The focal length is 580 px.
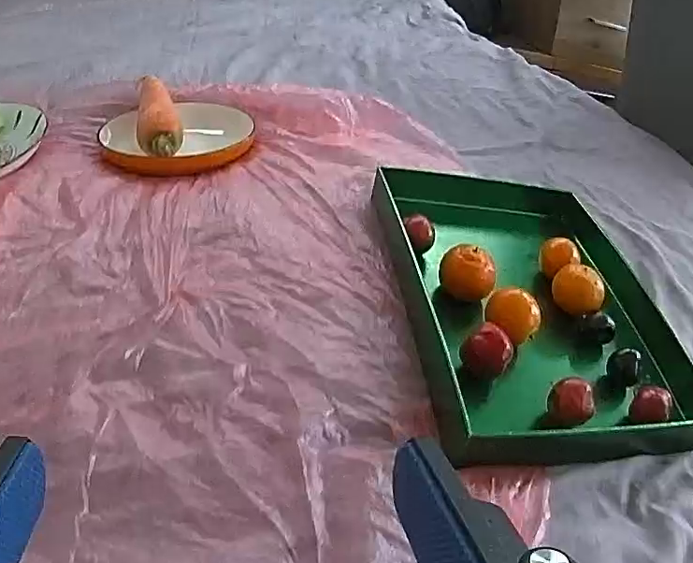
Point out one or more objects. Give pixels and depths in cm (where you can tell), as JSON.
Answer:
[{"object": "orange plate", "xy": [210, 135]}, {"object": "green tray", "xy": [398, 213]}, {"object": "pink plastic sheet", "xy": [118, 316], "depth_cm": 36.8}, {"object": "silver plate", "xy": [15, 134], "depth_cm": 58.7}]

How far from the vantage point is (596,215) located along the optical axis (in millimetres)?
599

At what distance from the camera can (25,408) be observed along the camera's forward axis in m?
0.29

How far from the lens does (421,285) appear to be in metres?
0.40

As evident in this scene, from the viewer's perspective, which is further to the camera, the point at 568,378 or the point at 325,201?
the point at 325,201

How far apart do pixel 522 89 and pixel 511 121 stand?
0.18 metres

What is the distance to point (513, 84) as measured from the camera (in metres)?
0.97

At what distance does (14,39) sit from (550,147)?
92.1 centimetres

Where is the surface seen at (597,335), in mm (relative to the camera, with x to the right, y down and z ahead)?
(200, 40, 422)

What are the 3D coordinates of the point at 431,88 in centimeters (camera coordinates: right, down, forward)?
(14.5, -30.2, 87.5)

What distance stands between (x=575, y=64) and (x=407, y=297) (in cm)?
176.9

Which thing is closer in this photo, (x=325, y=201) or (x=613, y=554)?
(x=613, y=554)

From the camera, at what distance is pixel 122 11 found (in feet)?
3.40

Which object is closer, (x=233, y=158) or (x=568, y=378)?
(x=568, y=378)

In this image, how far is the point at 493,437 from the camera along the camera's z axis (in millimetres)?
304

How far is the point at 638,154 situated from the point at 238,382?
0.73 meters

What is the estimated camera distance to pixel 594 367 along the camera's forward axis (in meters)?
0.41

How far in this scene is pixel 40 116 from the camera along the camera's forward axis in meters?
0.58
